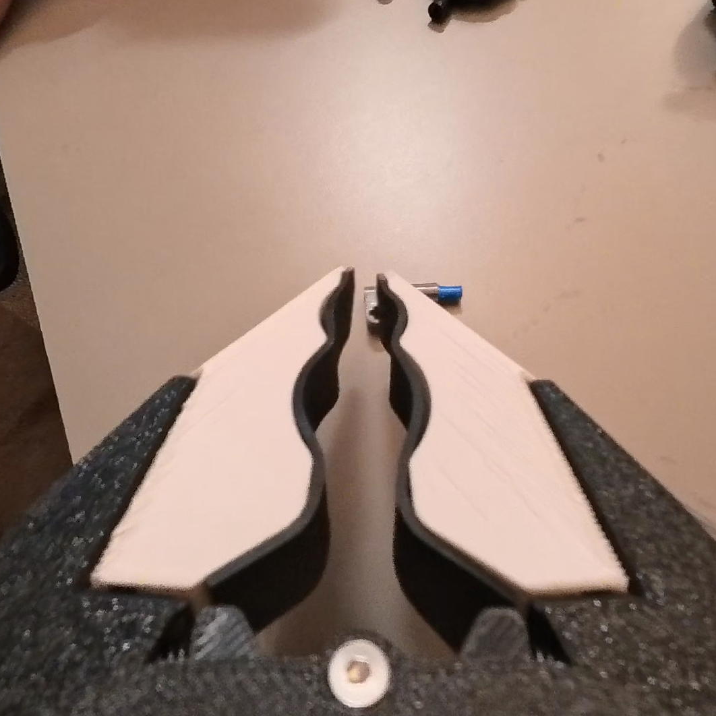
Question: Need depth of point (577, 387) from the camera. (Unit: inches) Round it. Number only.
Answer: 7

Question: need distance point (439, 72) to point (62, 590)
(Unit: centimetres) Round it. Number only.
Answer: 22

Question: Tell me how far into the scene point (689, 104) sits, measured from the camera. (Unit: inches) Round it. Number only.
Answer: 8

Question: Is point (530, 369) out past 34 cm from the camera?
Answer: no

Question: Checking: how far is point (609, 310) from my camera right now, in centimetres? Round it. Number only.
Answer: 17

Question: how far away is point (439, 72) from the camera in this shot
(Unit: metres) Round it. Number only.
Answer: 0.22

